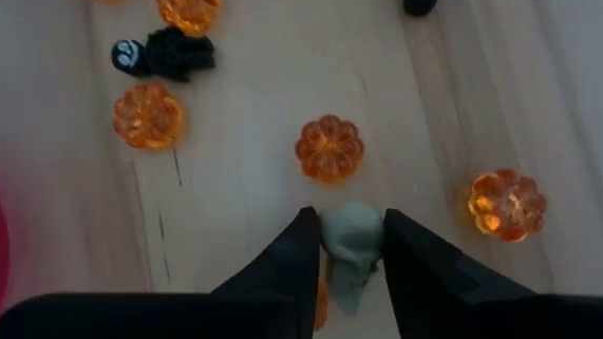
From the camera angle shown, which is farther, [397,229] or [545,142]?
[545,142]

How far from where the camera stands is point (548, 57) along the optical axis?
12.1 cm

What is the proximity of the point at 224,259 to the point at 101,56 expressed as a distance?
92 mm

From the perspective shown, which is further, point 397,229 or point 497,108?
point 497,108

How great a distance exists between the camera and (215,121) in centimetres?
13.1

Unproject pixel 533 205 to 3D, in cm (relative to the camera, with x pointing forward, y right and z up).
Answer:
(11.0, 7.6, -1.2)

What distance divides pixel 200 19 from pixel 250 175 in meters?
0.061

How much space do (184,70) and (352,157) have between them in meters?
0.070

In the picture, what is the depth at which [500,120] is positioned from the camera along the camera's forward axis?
0.398 feet

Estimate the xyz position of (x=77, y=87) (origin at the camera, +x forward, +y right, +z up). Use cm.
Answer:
(13.7, -8.7, 3.2)

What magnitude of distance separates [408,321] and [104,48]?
0.143 m

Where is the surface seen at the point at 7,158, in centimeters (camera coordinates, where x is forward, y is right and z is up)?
(13.7, -11.3, 0.4)

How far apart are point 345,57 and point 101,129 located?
0.317 ft

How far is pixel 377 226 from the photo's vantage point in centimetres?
9.8

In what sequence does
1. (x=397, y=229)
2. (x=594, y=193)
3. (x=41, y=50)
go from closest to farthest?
(x=397, y=229), (x=594, y=193), (x=41, y=50)

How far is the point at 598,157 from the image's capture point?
0.117 meters

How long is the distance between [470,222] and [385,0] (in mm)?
87

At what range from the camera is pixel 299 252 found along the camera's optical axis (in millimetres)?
75

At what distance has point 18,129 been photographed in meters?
0.137

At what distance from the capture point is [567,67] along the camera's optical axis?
0.121 m

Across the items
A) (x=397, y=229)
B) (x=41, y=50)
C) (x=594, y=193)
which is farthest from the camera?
(x=41, y=50)

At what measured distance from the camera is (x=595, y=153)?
117mm
